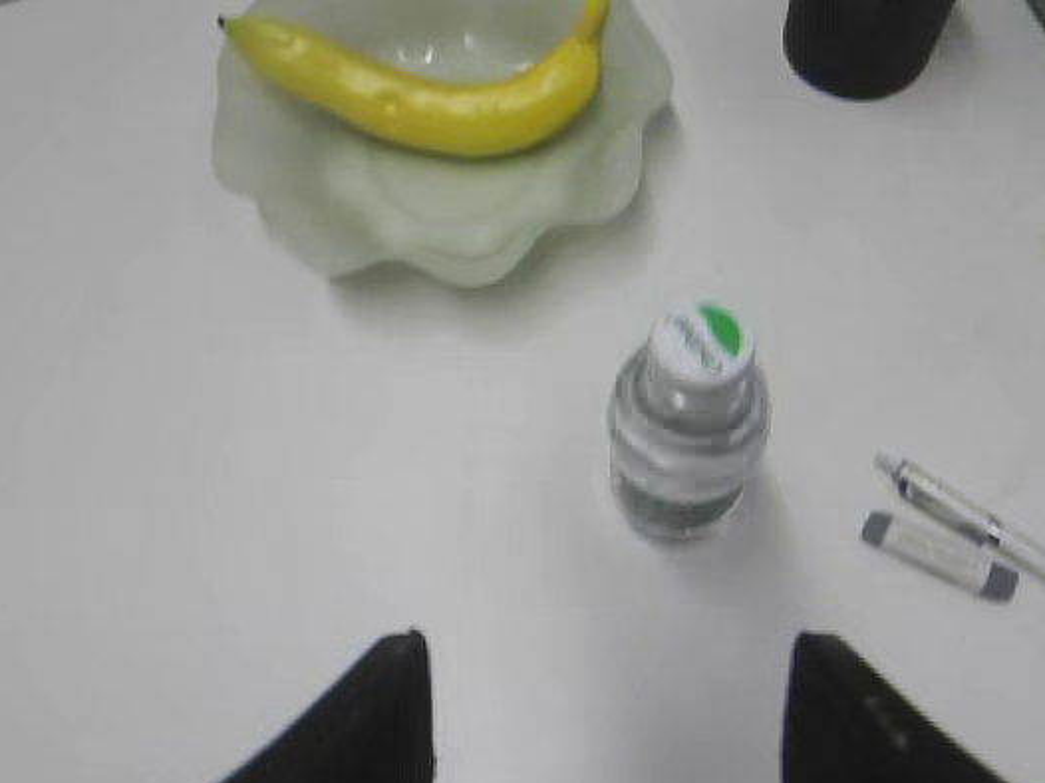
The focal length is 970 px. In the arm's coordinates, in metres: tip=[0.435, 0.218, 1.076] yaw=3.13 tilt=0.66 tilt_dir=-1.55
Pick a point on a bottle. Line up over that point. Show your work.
Bottle: at (688, 426)
Going straight down, the gripper lands at: (611, 733)
Gap right in the image ≈ 0.025 m
Gap up in the image ≈ 0.094 m
Image right, in the arm's axes = (cos(yaw), sin(yaw)) = (cos(3.13), sin(3.13)) = (-1.000, 0.012)
Image up, in the arm's axes = (-sin(yaw), cos(yaw)) = (-0.012, -1.000)
Move = gap right × image right + gap up × image up = 0.025 × (-1.000, 0.012) + 0.094 × (-0.012, -1.000) = (-0.026, -0.094) m
Goal = tip + move = (0.435, 0.218) + (-0.026, -0.094) = (0.409, 0.124) m
Distance to move = √((-0.026)² + (-0.094)²) = 0.098 m
Lined up before the move (within 0.02 m)? 0.098 ≥ 0.02, so no
